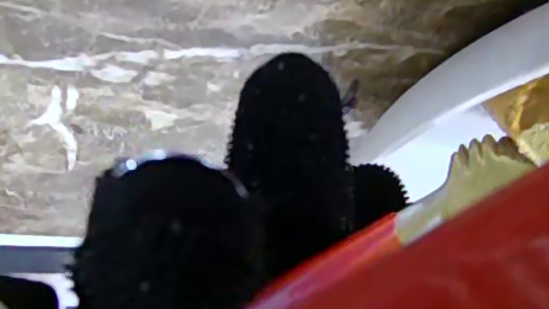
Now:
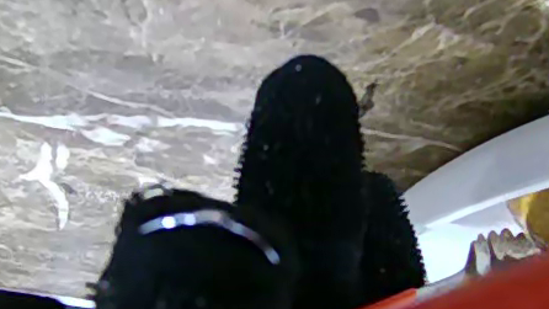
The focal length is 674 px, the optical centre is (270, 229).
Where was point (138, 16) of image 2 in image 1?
out of view
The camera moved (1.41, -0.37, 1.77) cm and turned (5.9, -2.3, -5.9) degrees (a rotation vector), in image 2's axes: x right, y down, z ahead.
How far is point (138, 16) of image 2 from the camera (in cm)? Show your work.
Match in image 1: out of view, so can't triangulate
Depth by eye ≈ 16.7 cm
